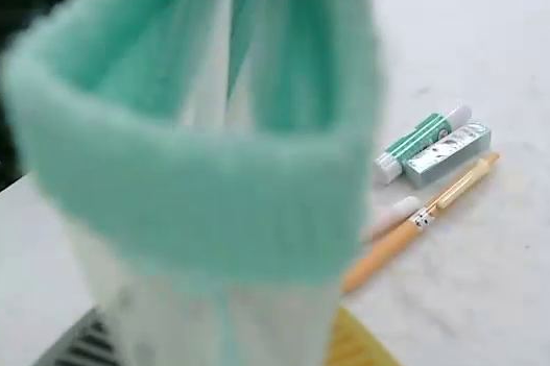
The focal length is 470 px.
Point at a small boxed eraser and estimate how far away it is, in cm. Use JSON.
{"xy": [472, 138], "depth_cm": 31.7}
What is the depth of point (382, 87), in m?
0.392
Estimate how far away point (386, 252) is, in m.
0.294
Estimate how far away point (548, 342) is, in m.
0.233
